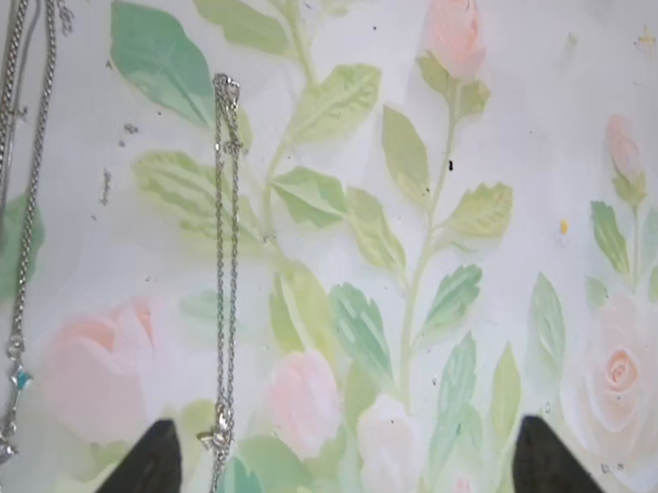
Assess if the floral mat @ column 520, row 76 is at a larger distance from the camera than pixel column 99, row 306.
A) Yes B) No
A

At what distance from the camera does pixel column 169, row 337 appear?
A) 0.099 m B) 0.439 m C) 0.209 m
C

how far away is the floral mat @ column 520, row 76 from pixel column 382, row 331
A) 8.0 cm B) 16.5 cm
B

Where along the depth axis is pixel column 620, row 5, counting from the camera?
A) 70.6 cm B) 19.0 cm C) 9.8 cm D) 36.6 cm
D

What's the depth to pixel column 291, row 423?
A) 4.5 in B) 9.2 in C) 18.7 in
B

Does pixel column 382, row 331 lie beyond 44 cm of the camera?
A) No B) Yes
A

